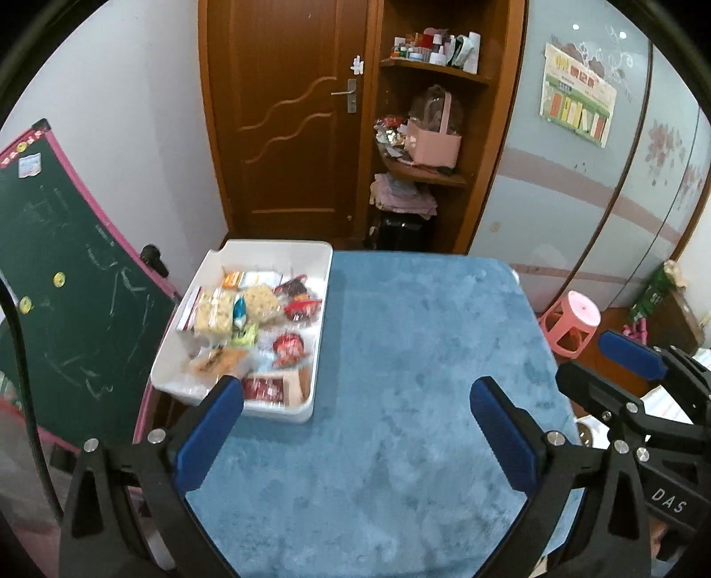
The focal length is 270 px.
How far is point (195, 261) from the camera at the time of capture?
1.250m

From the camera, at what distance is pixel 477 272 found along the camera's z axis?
0.599m

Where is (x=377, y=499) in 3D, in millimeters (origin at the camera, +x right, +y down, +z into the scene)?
(32, 264, 290)

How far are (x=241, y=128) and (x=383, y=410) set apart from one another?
4.916 ft

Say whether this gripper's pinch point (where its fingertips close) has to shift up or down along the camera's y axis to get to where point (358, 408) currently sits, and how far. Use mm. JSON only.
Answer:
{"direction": "down", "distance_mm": 125}

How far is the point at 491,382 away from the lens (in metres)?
0.102

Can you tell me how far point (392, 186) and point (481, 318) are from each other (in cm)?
93.7

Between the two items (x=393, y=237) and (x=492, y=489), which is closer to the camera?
(x=492, y=489)

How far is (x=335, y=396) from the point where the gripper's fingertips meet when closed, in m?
0.285

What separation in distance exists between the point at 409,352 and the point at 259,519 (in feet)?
1.170

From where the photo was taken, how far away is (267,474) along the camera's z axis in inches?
12.00

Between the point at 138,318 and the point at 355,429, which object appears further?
the point at 138,318

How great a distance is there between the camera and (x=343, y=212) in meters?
1.630

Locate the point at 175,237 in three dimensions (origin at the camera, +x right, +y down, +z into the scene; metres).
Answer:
(-0.814, -0.287, 1.032)

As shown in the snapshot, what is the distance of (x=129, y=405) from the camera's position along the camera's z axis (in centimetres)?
43.0

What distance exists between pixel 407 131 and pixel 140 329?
1.226 meters

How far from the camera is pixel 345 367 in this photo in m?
0.427

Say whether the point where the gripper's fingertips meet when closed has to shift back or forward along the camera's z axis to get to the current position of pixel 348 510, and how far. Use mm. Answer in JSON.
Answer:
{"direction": "forward", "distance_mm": 149}

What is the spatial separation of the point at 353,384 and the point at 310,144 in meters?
1.330

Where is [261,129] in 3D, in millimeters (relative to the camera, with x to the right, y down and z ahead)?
(-492, -917, 1193)

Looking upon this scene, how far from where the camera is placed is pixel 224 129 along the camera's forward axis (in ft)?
3.793

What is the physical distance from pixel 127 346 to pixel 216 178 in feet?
4.108

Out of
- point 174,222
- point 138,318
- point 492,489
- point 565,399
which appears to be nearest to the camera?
point 492,489

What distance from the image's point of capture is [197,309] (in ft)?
1.312

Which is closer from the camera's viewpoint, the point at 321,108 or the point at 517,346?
the point at 517,346

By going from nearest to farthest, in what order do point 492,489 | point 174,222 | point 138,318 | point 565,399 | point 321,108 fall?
point 492,489 < point 565,399 < point 138,318 < point 174,222 < point 321,108

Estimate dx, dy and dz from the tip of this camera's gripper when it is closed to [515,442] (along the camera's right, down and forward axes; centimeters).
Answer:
(5.5, 1.3, -6.0)
